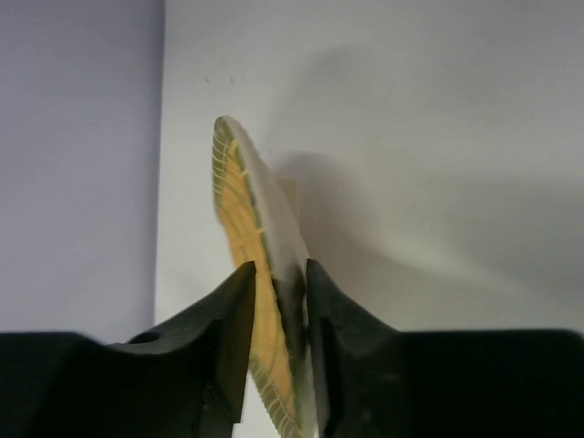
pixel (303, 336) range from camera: 14.1 cm
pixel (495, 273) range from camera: 15.4 cm
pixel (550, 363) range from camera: 3.1 cm
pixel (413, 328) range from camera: 18.7 cm
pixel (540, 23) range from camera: 13.8 cm
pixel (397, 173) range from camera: 19.2 cm
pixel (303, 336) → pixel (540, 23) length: 15.2 cm
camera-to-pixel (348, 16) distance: 21.5 cm
